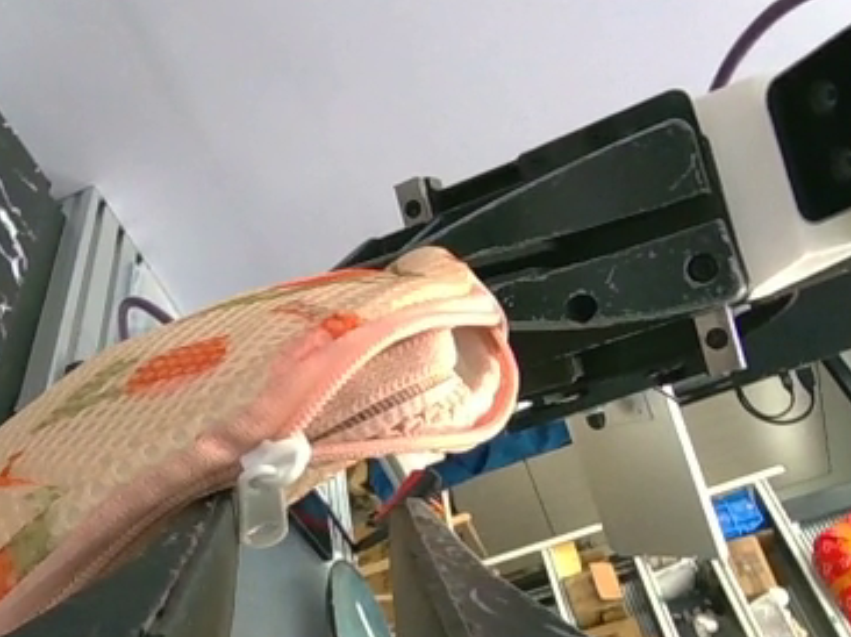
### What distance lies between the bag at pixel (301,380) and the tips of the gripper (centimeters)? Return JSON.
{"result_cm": 2.4}

